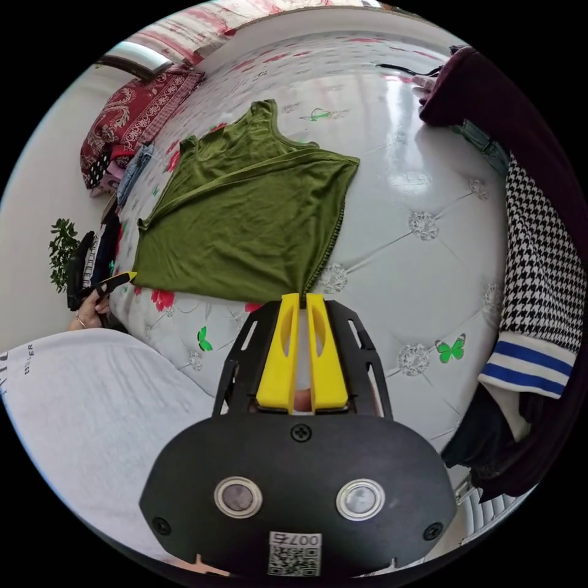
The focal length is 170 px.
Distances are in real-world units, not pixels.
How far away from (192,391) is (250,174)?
0.466m

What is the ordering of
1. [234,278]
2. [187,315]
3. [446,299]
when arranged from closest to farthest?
1. [446,299]
2. [234,278]
3. [187,315]

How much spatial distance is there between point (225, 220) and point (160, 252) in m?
0.264

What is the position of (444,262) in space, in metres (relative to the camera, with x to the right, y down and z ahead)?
(0.208, -0.051, 0.177)

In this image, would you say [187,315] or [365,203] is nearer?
[365,203]

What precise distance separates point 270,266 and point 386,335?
196 millimetres

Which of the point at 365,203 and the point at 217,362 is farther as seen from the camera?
the point at 217,362

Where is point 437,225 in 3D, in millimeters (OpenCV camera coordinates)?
(207, -106, 180)

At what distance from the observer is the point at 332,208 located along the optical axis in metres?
0.235

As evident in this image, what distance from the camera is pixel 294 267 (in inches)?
9.82

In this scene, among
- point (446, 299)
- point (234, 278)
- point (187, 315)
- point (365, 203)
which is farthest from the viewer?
point (187, 315)

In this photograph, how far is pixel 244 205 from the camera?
0.295 m

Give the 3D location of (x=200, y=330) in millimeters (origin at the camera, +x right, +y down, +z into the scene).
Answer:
(-190, 64, 326)

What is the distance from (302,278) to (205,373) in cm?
28.1

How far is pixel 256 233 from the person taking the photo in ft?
0.924

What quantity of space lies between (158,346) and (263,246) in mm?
423

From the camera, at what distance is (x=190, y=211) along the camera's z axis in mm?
362

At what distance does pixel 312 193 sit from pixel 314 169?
54 mm

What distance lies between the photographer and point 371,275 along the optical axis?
0.215 metres

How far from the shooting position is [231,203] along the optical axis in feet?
1.011

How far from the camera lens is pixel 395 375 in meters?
0.195

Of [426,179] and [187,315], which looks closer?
[426,179]

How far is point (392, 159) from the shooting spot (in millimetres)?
201
